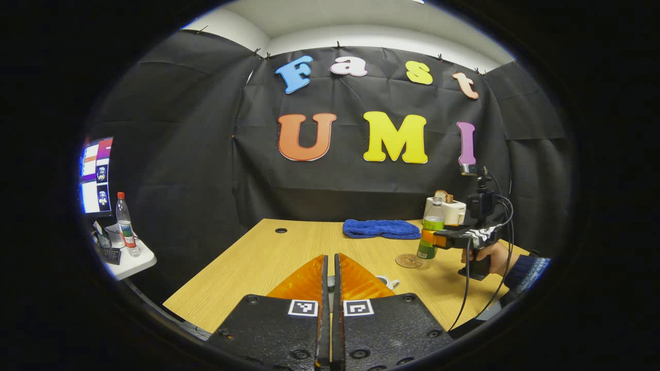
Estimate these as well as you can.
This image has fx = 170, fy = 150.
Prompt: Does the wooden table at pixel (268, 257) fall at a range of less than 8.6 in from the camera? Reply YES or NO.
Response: NO

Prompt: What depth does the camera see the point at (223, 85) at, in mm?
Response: 619 mm

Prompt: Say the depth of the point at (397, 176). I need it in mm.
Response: 755 mm

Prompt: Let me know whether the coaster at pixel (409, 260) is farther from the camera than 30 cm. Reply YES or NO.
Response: YES

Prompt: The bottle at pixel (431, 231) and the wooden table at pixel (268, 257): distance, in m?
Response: 0.467 m

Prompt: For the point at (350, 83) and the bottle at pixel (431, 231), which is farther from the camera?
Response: the point at (350, 83)

